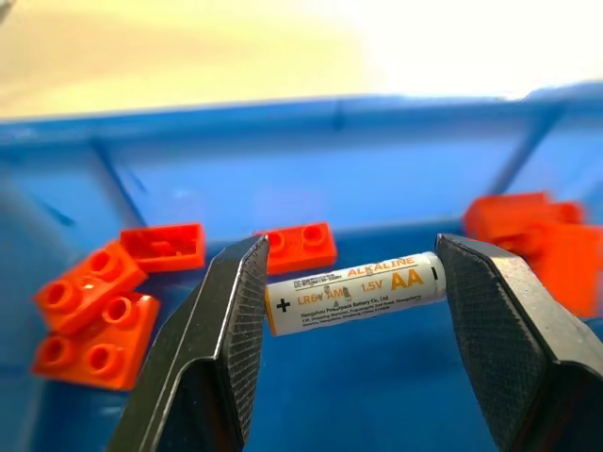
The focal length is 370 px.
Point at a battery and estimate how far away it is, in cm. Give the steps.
Pixel: (357, 293)
Edges: (350, 268), (360, 319)
Size in the image = √((360 - 350)² + (319 - 268)²) = 52 px
True size ≈ 1.4 cm
Depth = focal length · true size / size in the image = 370 · 1.4 / 52 = 10.0 cm
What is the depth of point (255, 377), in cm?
7.7
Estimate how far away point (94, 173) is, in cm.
11.8
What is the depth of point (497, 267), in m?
0.07
